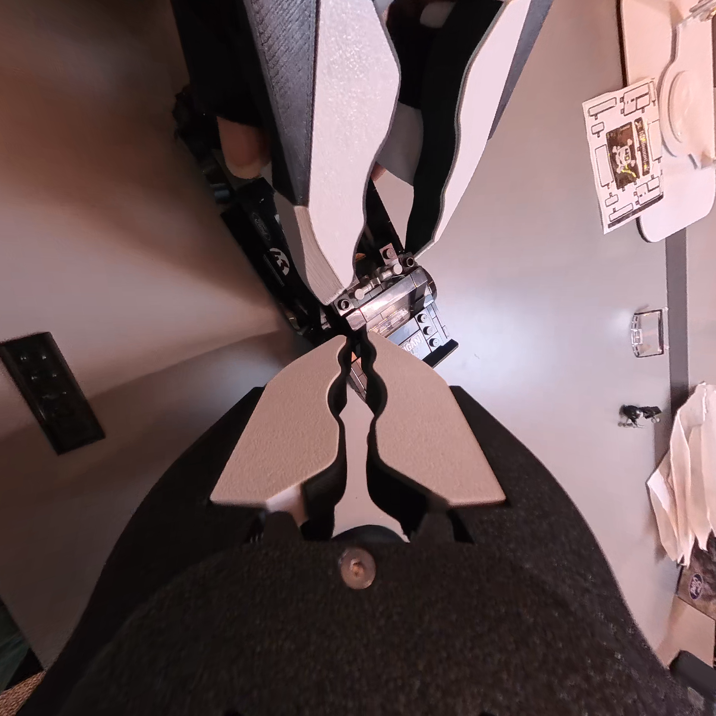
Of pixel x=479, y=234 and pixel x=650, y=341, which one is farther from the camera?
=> pixel x=650, y=341
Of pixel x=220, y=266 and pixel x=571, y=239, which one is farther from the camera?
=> pixel x=571, y=239
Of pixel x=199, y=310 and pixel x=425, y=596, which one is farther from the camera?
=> pixel x=199, y=310
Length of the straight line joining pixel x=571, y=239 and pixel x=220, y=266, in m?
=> 0.278 metres
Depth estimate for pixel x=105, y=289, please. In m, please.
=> 0.127 metres
